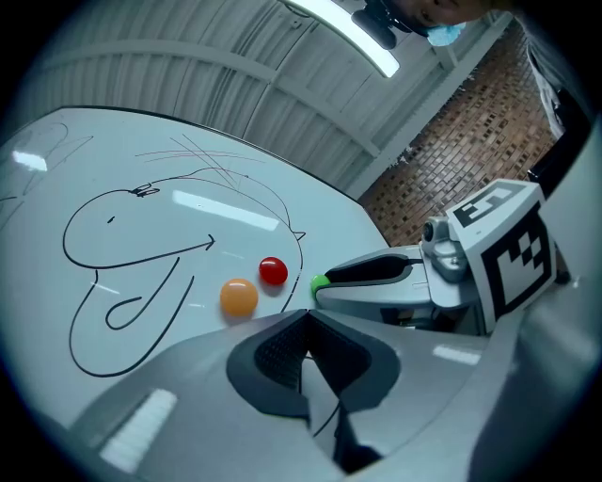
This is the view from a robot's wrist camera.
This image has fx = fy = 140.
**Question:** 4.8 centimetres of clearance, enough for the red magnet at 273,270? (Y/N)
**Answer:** Y.

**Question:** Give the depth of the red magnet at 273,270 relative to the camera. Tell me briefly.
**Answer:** Depth: 12.7 centimetres.

